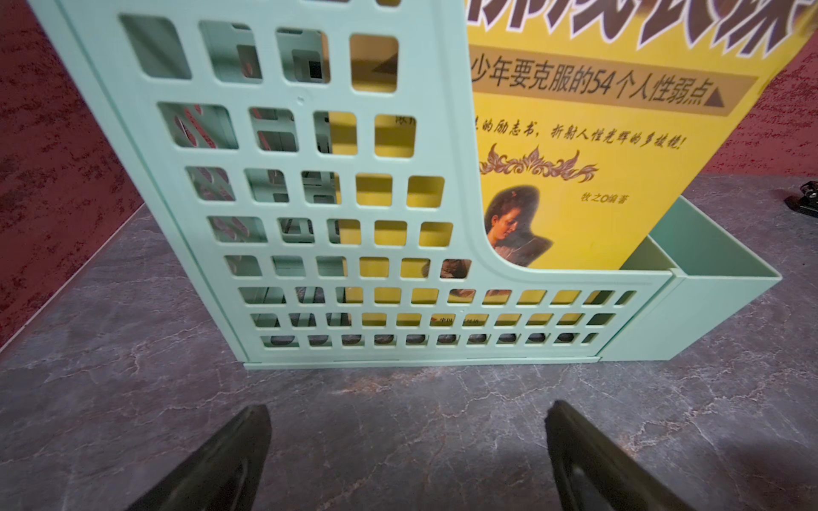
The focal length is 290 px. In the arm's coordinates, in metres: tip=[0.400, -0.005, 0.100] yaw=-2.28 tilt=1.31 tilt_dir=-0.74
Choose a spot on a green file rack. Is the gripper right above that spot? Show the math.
Green file rack: pixel (354, 222)
Spot straight below the gripper: (392, 484)
Gap right in the picture ≈ -0.024 m
Gap up in the picture ≈ 0.066 m
Picture right, in the arm's axes = (cos(yaw), sin(yaw)) = (cos(-2.28), sin(-2.28)) = (-0.651, -0.759)
Picture up, in the arm's axes = (-sin(yaw), cos(yaw)) = (0.759, -0.651)
Move = gap right × picture right + gap up × picture up = -0.024 × (-0.651, -0.759) + 0.066 × (0.759, -0.651) = (0.066, -0.025) m
Goal = tip + move = (0.400, -0.005) + (0.066, -0.025) = (0.466, -0.030) m
Distance to move = √(0.066² + (-0.025)²) = 0.071 m
Lined up (within 0.02 m)? 0.071 ≥ 0.02, so no
